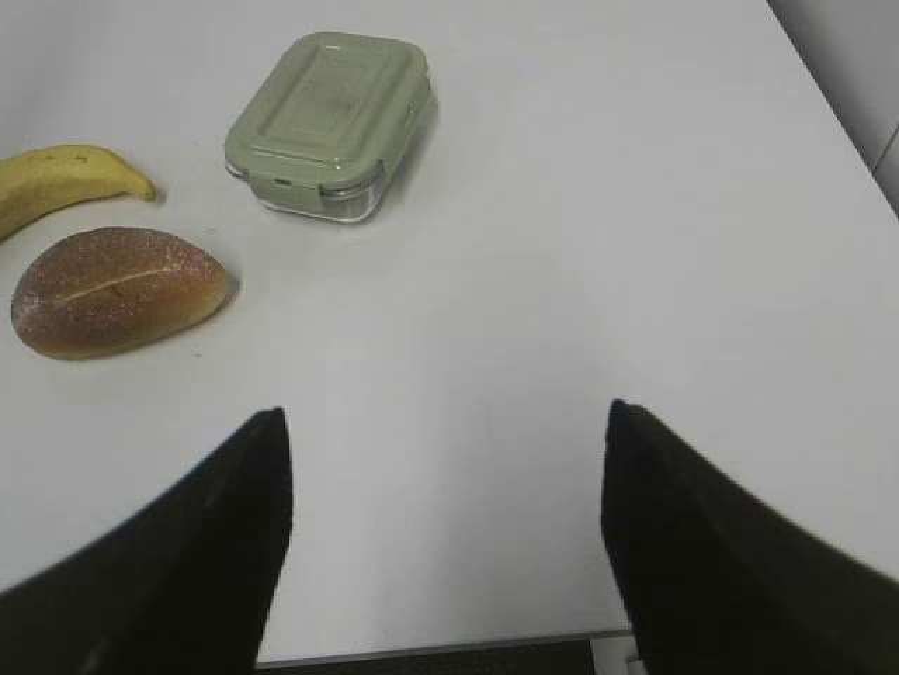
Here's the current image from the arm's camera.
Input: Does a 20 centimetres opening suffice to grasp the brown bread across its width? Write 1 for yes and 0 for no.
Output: 1
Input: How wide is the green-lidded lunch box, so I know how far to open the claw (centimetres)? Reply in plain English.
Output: 10.8 centimetres wide.
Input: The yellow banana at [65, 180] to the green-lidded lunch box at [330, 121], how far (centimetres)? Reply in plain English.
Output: It's about 18.1 centimetres.
